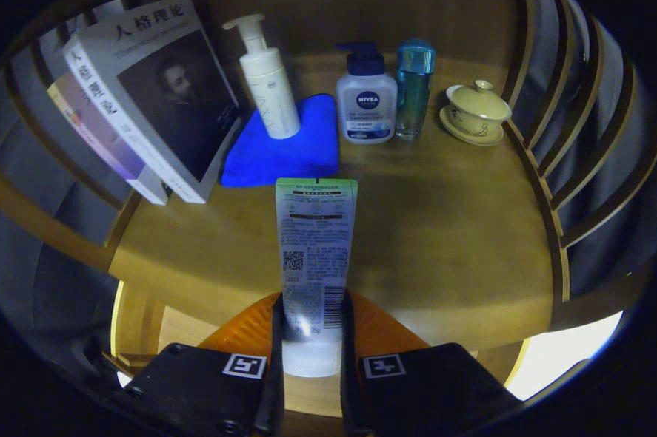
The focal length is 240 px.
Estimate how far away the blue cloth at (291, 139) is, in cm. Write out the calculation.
True size ≈ 12.6 cm
Edges: (232, 148), (336, 133)
Size in the image = √((336 − 232)² + (148 − 133)²) = 105 px
Distance from the camera = focal length × true size / size in the image = 240 × 12.6 / 105 = 28.8 cm
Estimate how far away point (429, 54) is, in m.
0.166
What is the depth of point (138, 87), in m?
0.144
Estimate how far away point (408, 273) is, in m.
0.187
